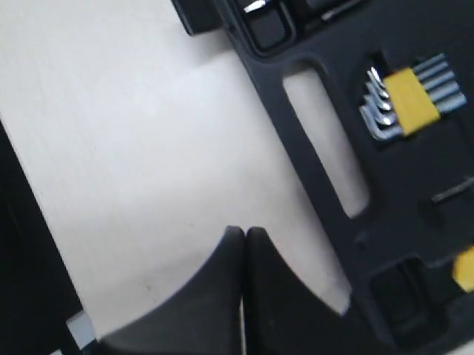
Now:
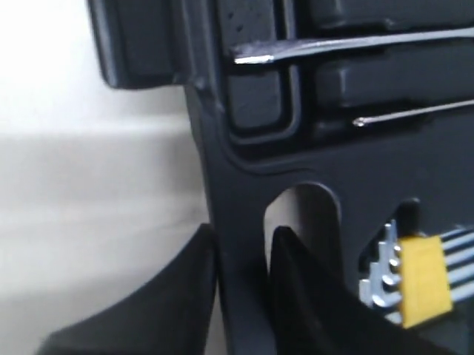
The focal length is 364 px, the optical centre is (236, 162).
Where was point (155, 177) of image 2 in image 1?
[233, 114]
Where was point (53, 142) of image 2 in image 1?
[174, 108]
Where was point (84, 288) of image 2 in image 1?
[211, 189]
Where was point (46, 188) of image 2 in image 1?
[177, 134]
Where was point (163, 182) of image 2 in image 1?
[238, 116]
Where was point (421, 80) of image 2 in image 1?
out of view
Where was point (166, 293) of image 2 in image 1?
on the gripper
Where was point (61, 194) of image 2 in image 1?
[186, 136]
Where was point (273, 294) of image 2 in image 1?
on the gripper
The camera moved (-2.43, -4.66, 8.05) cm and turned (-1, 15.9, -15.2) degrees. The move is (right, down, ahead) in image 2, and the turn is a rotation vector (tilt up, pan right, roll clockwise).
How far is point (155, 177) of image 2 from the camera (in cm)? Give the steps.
In image 1: (233, 114)
Lens distortion: small
Corrected for the turn = (233, 114) rotated by (1, -15.9, 15.2) degrees = (145, 93)
Shift in y = 93 - 177 = -84 px
Pixels from centre = 93 - 162 = -69 px
Depth = (focal length × move down - pixels from centre × move ahead) / shift = (364 × (-4.66) - (-69) × 8.05) / (-84) = (-1696.24 - (-555.45)) / (-84) = -1140.79 / (-84) = 13.6 cm
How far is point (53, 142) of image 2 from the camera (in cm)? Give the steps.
In image 1: (174, 108)
Lens distortion: small
Corrected for the turn = (174, 108) rotated by (1, -15.9, 15.2) degrees = (82, 67)
Shift in y = 67 - 142 = -75 px
Pixels from centre = 67 - 162 = -95 px
Depth = (focal length × move down - pixels from centre × move ahead) / shift = (364 × (-4.66) - (-95) × 8.05) / (-75) = (-1696.24 - (-764.75)) / (-75) = -931.49 / (-75) = 12.4 cm
